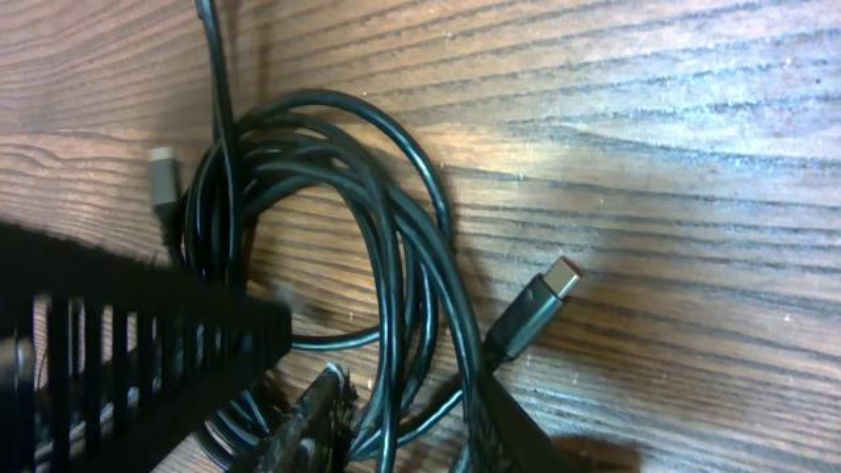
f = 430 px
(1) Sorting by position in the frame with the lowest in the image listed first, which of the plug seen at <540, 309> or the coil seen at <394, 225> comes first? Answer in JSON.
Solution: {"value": "the plug"}
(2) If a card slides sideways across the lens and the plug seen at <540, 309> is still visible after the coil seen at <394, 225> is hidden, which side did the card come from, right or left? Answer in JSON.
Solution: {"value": "left"}
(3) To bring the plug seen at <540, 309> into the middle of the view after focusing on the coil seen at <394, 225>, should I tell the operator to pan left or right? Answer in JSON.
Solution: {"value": "right"}
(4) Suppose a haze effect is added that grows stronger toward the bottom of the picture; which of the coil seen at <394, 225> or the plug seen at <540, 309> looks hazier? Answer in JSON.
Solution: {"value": "the plug"}
